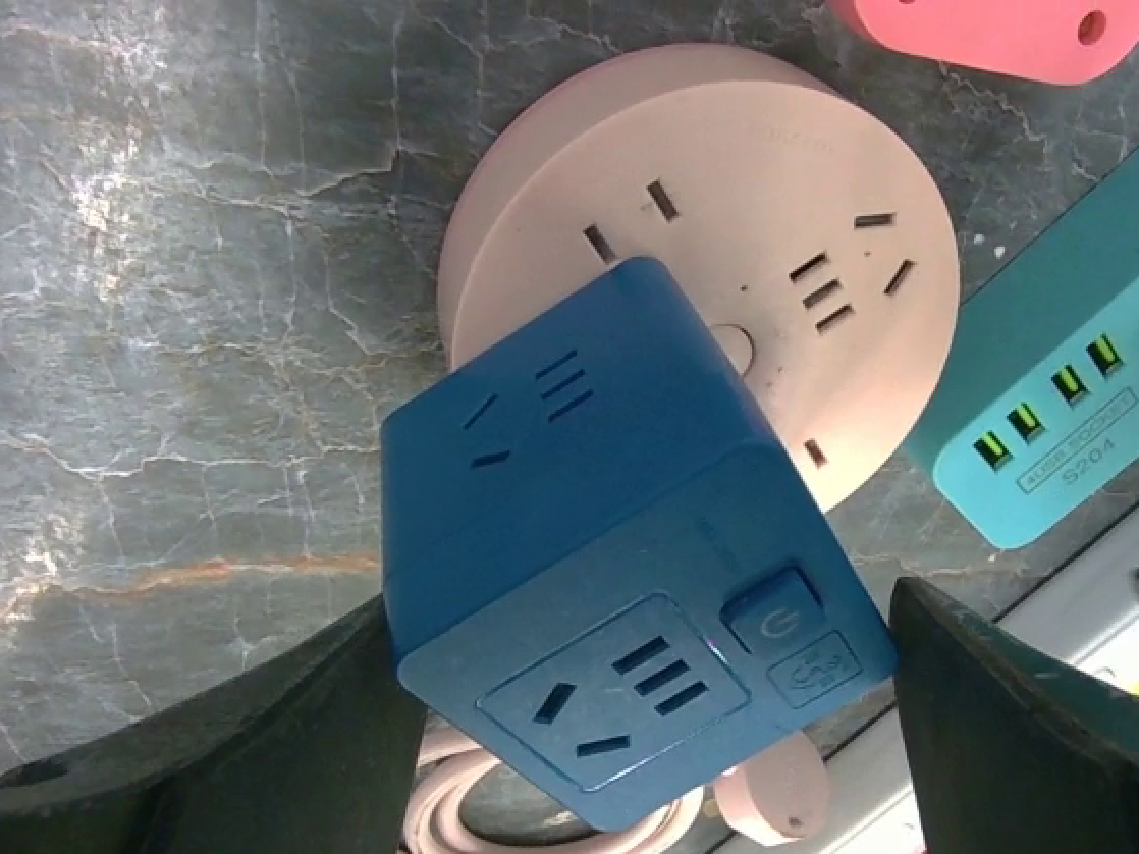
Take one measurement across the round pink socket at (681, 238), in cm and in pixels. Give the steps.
True size ≈ 9.6 cm
Edges: (479, 163), (949, 338)
Size in the image = sqrt((949 - 479)^2 + (338 - 163)^2) = 502 px
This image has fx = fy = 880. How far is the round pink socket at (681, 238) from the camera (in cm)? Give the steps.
Depth = focal length * true size / size in the image = 880 * 9.6 / 502 = 16.8 cm
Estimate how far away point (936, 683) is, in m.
0.121
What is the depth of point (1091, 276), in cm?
19.1
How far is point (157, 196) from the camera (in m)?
0.151
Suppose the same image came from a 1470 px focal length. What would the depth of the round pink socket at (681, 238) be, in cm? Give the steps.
Depth = focal length * true size / size in the image = 1470 * 9.6 / 502 = 28.1 cm
